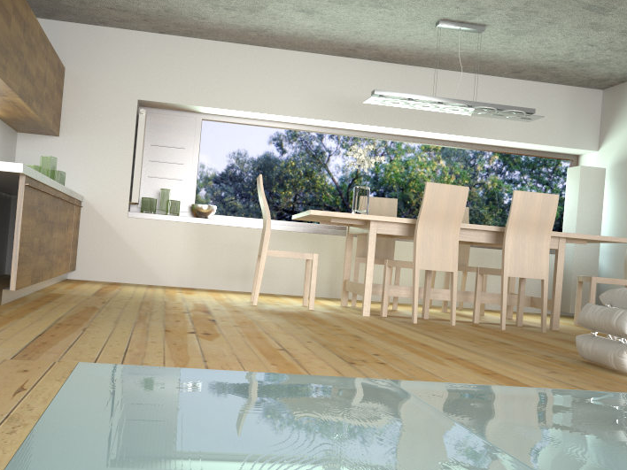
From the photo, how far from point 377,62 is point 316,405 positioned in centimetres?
623

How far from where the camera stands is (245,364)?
9.78ft

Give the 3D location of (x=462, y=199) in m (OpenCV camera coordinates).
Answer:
(1.09, -0.26, 5.74)

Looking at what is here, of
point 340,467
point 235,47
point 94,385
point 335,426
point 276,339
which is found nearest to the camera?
point 340,467

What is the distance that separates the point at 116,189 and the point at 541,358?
4769 mm

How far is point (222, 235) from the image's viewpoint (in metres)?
7.74

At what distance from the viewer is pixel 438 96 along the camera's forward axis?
8171 millimetres

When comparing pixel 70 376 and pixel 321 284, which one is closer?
pixel 70 376

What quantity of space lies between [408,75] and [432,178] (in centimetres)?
118

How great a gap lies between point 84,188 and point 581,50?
477 cm

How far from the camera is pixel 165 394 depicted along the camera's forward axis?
7.41 feet

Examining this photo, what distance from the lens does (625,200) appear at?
792cm

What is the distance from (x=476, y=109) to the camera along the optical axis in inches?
255

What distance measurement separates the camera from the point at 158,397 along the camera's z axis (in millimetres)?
2201

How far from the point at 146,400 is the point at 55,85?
5439 mm

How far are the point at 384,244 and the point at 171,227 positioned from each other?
6.84 ft

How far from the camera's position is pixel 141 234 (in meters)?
7.59

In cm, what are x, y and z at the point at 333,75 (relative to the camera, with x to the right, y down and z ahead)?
(20, -161, 796)

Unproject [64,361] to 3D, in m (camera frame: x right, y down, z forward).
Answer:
(-0.86, 0.44, 2.68)

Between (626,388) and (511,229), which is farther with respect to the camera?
(511,229)

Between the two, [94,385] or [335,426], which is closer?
[335,426]

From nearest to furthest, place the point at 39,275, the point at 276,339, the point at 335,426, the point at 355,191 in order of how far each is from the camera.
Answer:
the point at 335,426 → the point at 276,339 → the point at 39,275 → the point at 355,191

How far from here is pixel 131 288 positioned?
6.89m
